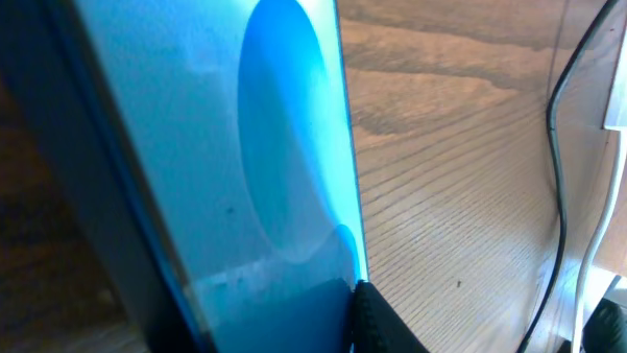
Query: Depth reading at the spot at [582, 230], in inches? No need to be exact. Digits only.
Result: 14
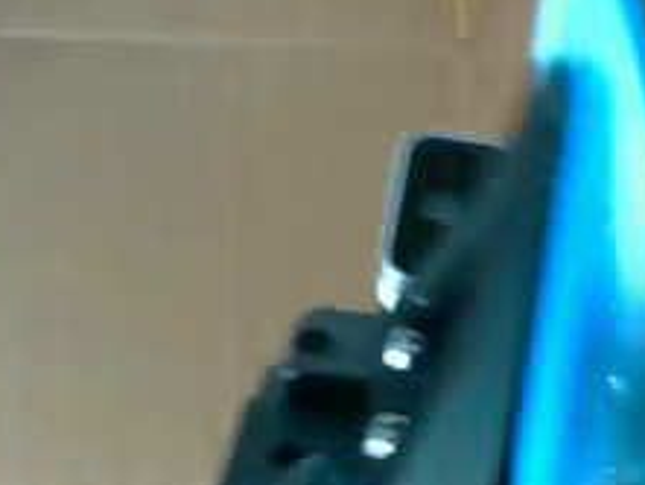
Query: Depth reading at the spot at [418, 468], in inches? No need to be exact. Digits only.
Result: 5
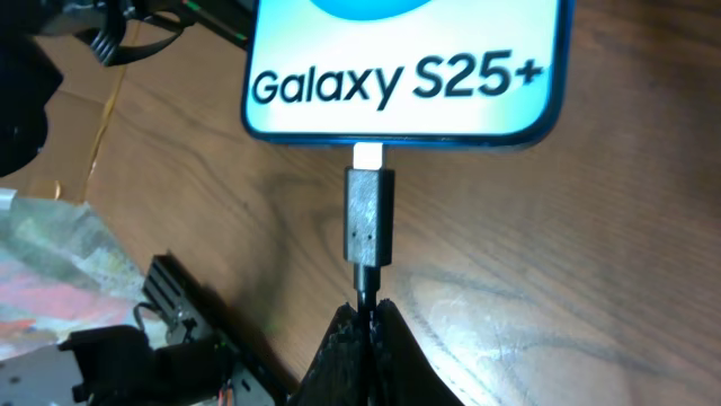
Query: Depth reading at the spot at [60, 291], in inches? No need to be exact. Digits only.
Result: 31
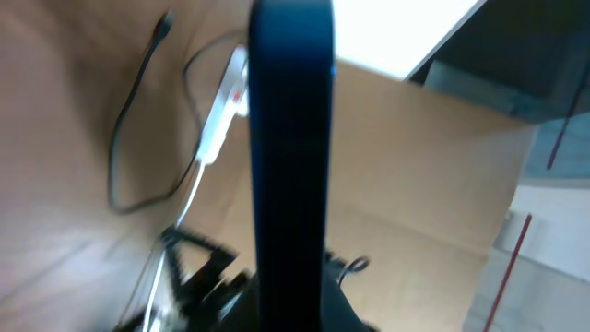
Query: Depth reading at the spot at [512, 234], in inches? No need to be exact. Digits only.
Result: 104
